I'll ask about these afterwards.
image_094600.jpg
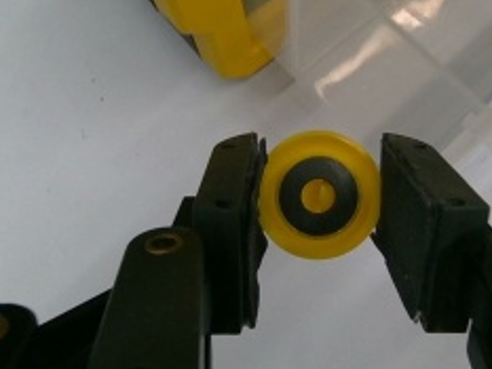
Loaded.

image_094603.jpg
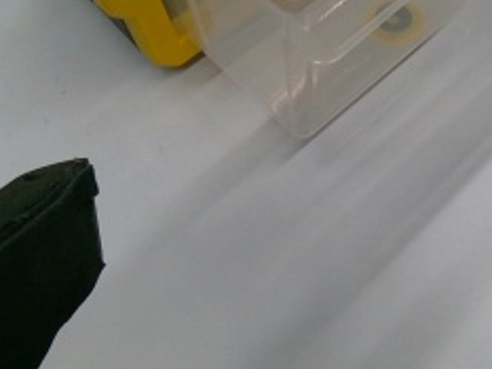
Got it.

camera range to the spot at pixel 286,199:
22 cm
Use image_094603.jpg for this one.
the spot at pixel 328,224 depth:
21 cm
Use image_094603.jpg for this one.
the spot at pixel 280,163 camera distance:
22 cm
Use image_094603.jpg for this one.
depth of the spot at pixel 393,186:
21 cm
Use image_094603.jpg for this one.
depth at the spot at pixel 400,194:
21 cm
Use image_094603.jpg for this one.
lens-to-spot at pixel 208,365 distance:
19 cm
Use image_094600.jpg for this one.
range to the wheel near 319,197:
9 cm
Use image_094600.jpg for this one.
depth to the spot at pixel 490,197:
18 cm
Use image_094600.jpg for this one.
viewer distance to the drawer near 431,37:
21 cm
